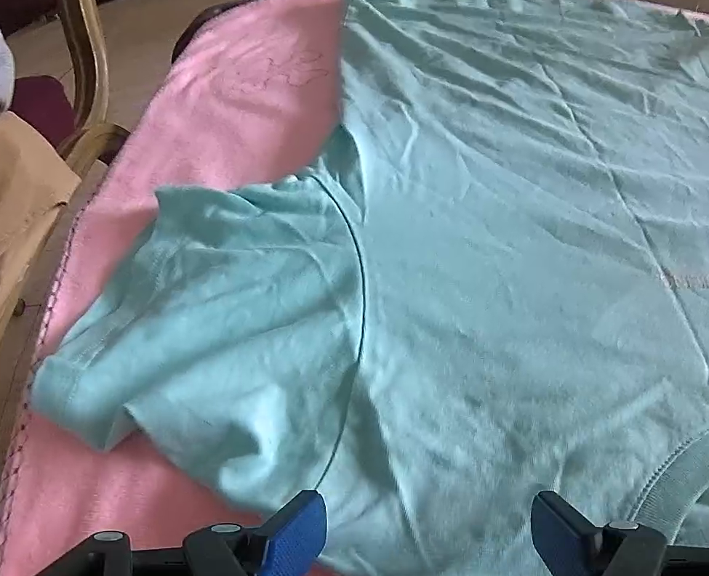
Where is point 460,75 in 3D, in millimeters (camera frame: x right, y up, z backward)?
(64, 141, -329)

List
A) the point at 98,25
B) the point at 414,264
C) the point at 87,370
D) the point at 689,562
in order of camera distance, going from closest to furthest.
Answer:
the point at 689,562 < the point at 87,370 < the point at 414,264 < the point at 98,25

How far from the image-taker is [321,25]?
42.1 centimetres

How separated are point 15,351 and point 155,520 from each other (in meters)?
0.692

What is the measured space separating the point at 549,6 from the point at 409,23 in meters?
0.141

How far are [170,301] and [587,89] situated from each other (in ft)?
0.938

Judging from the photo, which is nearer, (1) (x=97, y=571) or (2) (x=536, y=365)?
(1) (x=97, y=571)

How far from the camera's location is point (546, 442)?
0.173 metres

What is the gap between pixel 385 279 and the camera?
22.4cm

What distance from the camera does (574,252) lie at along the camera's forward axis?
22.8 cm

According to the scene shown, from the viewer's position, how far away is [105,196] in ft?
0.977

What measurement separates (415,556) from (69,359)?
154mm

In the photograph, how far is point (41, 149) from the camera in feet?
0.871

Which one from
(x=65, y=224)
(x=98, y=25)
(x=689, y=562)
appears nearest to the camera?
(x=689, y=562)

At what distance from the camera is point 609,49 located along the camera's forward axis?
0.362 meters

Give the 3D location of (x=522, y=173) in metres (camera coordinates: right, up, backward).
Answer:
(0.084, 0.061, -0.266)

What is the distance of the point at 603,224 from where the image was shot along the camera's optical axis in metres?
0.239

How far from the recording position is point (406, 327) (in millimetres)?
208

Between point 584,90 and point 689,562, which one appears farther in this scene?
point 584,90

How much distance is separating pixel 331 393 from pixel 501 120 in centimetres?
19.4

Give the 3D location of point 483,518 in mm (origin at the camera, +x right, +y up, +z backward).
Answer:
(41, -74, -159)

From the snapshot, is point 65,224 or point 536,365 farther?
point 65,224

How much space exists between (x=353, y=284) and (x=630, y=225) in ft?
0.449
